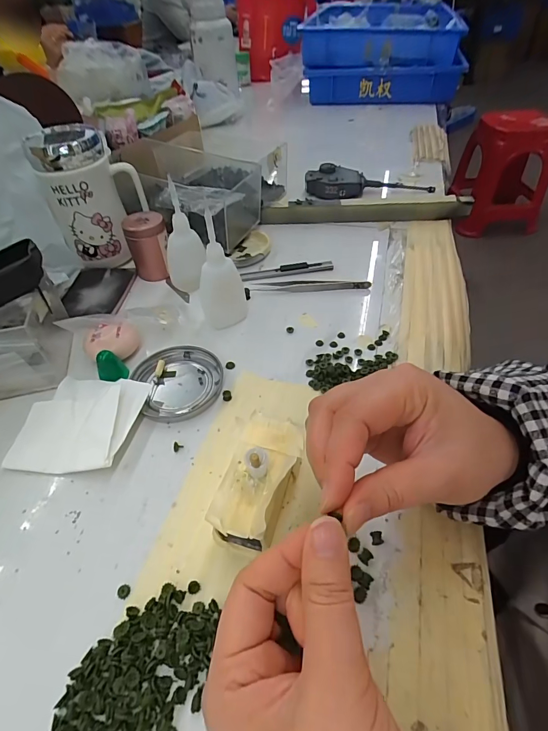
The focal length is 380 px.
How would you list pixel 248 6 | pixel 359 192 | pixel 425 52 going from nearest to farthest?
pixel 359 192, pixel 425 52, pixel 248 6

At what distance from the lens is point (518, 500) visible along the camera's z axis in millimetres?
201

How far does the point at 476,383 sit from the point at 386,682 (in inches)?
6.44

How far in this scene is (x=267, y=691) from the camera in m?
0.136

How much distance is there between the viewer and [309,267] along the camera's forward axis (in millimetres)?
438

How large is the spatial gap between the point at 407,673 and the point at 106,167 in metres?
0.492

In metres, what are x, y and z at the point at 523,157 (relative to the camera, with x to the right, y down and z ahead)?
(1.166, -0.971, 1.785)

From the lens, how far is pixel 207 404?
317 mm

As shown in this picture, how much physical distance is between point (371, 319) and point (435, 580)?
232 millimetres

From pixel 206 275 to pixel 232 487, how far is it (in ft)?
0.649

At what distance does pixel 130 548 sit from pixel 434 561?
187 millimetres

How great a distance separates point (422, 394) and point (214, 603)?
0.163 metres

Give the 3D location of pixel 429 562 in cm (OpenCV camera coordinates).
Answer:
(9.3, 11.8, 22.9)

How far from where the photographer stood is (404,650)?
0.199 meters

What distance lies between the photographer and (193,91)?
0.823 meters

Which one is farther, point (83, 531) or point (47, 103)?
point (47, 103)

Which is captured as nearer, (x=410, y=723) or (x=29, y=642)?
(x=410, y=723)

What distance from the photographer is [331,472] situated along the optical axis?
168 mm

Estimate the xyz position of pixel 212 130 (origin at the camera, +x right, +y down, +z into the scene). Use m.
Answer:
(-0.142, -0.540, 0.880)

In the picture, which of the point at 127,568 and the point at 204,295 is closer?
the point at 127,568

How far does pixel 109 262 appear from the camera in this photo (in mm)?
457

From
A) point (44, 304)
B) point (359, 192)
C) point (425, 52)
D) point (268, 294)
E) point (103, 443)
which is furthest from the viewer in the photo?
point (425, 52)

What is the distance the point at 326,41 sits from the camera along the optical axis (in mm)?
804
